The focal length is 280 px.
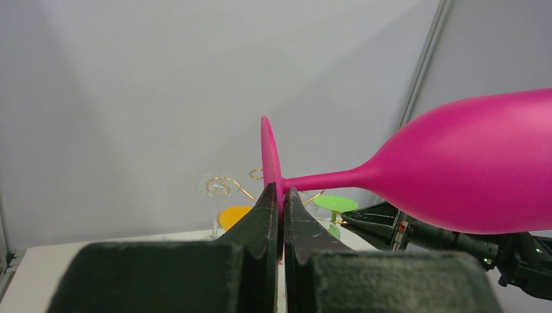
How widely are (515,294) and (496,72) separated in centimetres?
62.7

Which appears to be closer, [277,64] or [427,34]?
[277,64]

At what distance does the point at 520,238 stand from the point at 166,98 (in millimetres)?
737

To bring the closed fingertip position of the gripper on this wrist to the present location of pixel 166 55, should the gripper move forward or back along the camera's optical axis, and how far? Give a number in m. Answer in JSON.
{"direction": "forward", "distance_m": 0.517}

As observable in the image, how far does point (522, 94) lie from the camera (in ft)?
0.455

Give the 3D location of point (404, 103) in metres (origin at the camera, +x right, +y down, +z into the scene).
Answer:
(0.470, -0.202, 1.063)

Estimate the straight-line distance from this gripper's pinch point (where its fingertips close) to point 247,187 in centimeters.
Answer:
77.4

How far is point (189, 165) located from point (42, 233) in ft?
1.284

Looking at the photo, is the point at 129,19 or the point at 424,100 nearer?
the point at 129,19

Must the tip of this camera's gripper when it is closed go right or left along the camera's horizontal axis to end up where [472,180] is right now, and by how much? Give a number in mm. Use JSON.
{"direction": "right", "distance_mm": 90}

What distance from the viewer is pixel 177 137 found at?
75.3 cm

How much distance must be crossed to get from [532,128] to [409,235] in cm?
32.2

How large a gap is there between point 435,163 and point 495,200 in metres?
0.032

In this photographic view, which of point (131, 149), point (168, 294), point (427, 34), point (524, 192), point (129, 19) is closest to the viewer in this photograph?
point (168, 294)

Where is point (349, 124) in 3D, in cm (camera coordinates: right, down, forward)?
(24.1, -11.1, 99.0)

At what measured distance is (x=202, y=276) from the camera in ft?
0.103

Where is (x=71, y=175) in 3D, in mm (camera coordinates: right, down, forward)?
(-510, 45, 678)

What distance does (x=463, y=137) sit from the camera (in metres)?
0.132

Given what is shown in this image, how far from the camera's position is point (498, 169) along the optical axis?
4.98 inches

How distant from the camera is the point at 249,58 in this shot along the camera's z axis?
75.1cm

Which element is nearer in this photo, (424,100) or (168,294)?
(168,294)

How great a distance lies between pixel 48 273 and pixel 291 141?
704 millimetres

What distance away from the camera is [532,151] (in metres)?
0.122

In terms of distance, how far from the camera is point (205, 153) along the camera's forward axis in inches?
31.74

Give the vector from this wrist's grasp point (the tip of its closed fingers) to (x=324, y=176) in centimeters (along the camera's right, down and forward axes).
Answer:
(2.4, -0.9, 0.2)

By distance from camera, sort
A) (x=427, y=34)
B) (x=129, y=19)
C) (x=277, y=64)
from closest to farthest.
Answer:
(x=129, y=19) → (x=277, y=64) → (x=427, y=34)

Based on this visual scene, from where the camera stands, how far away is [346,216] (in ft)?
1.450
